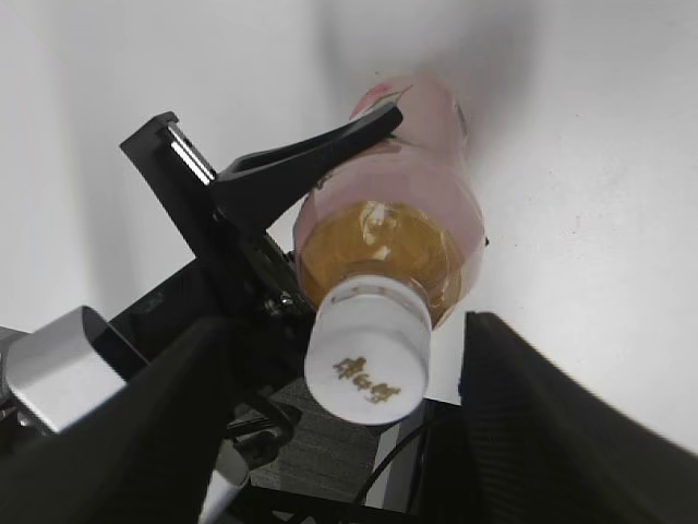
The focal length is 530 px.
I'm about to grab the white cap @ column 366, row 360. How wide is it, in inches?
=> 1.2 inches
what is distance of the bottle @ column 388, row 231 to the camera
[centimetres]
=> 17.3 centimetres
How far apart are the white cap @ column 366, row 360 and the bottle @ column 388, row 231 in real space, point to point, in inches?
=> 2.0 inches
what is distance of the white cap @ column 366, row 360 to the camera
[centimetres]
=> 13.7 centimetres
